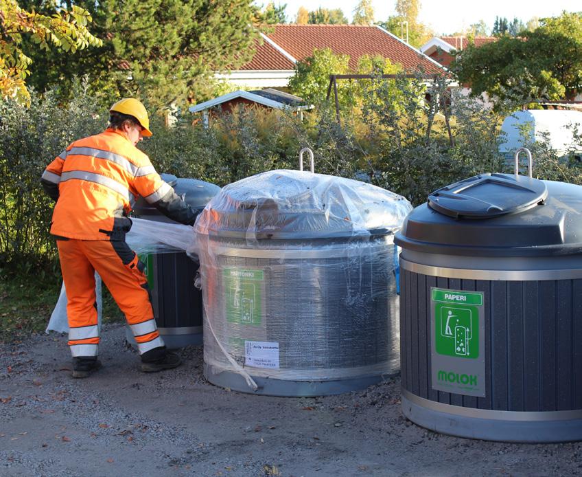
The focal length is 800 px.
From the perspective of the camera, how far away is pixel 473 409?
3684mm

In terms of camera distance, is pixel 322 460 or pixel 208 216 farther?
pixel 208 216

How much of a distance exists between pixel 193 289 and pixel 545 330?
2769mm

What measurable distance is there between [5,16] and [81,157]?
3.84 metres

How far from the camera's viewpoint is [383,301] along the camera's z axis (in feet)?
15.1

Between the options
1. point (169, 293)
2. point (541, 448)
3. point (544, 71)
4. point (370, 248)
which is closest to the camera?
point (541, 448)

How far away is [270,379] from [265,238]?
822mm

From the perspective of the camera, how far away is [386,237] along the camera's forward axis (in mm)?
4613

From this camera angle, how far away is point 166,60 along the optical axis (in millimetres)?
21578

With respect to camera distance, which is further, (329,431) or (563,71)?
(563,71)

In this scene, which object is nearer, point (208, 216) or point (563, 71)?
point (208, 216)

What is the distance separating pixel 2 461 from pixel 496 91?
23.0 m

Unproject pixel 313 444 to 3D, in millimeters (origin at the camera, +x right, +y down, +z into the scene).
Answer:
(113, 1010, 3924)

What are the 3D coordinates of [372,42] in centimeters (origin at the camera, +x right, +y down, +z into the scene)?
(456, -1095, 4478)

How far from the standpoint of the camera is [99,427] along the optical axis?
428cm

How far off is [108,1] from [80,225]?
15.9 m

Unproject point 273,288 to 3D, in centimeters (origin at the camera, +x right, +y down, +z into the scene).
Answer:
(-10, 28, 445)

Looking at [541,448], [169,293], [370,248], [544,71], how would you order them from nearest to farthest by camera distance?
1. [541,448]
2. [370,248]
3. [169,293]
4. [544,71]

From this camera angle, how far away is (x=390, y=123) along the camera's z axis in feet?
21.2

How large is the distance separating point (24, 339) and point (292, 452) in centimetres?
342

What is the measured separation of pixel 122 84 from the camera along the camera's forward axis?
21219 mm

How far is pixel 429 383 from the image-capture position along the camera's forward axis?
381 cm

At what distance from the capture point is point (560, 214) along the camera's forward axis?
11.7 ft
